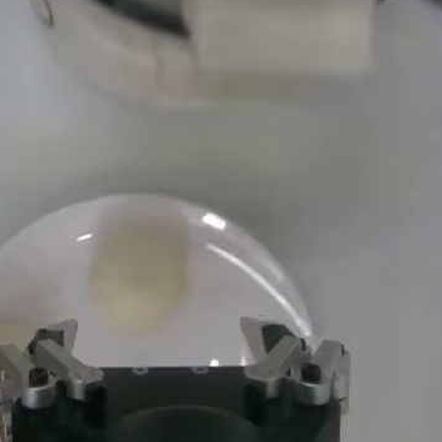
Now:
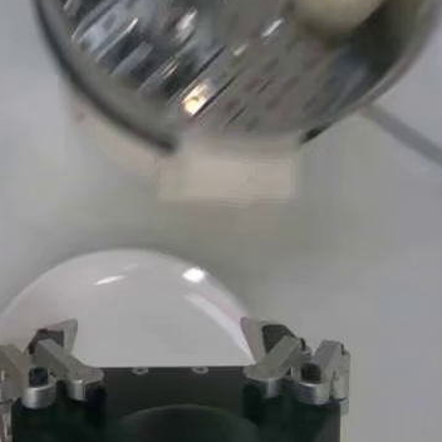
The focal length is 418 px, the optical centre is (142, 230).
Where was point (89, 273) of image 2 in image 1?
[77, 227]
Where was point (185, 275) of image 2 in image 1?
[204, 220]
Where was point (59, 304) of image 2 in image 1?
[41, 270]
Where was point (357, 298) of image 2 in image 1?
[421, 242]
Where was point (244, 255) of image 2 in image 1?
[274, 195]
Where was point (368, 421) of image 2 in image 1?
[441, 395]
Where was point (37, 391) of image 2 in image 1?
on the gripper
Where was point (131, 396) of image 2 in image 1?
on the gripper
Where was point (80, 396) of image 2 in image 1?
on the gripper
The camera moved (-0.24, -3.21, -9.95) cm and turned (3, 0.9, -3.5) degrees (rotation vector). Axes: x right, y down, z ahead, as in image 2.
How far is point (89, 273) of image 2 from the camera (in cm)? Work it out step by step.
In image 1: (77, 227)
Lens distortion: small
Corrected for the turn = (77, 227) rotated by (-3, -0.9, 3.5) degrees = (70, 245)
Parallax in y = 245 - 273 = -28 px
Pixels from centre = 245 - 230 = 15 px
Depth = (focal length * move down - pixels from centre * move ahead) / parallax = (418 * (-3.21) - 15 * (-9.95)) / (-28) = (-1341.78 - (-149.25)) / (-28) = -1192.53 / (-28) = 42.6 cm
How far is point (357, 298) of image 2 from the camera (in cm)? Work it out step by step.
In image 1: (421, 242)
Lens distortion: small
Corrected for the turn = (421, 242) rotated by (-3, -0.9, 3.5) degrees = (411, 280)
Parallax in x = 411 - 357 = 54 px
Pixels from centre = 411 - 142 = 269 px
Depth = (focal length * move right - pixels from centre * move ahead) / parallax = (418 * (-0.24) - 269 * (-9.95)) / 54 = (-100.32 - (-2676.55)) / 54 = 2576.23 / 54 = 47.7 cm
